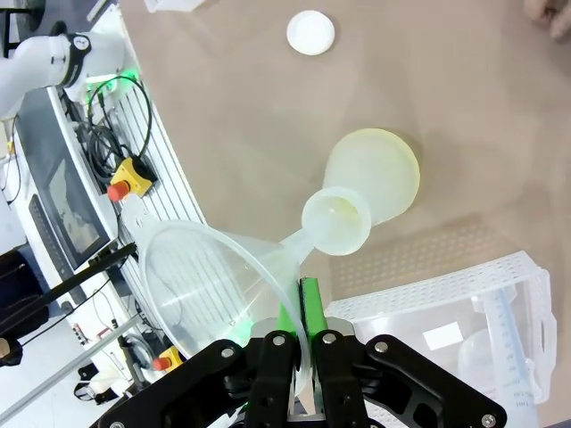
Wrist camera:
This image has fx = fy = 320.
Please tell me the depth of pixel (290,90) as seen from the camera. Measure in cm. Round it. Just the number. 36
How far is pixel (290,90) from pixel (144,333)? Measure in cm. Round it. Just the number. 86
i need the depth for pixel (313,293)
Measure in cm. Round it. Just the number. 14
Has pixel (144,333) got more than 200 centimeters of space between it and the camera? No
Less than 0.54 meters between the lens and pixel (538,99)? Yes
